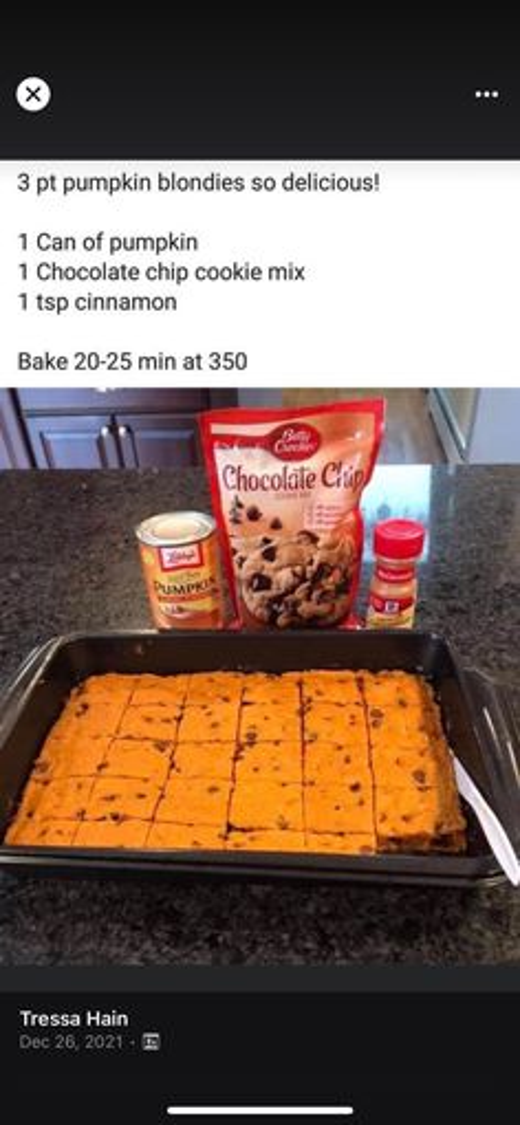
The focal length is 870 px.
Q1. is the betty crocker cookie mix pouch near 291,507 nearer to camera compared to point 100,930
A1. no

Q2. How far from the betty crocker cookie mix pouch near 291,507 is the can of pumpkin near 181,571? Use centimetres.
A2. approximately 12.1 centimetres

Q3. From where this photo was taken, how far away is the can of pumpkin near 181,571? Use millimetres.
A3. approximately 819 millimetres

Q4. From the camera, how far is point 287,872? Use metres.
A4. approximately 0.640 metres

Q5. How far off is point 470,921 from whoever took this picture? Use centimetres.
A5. approximately 64.6 centimetres

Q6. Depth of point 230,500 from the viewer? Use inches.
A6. approximately 32.8 inches

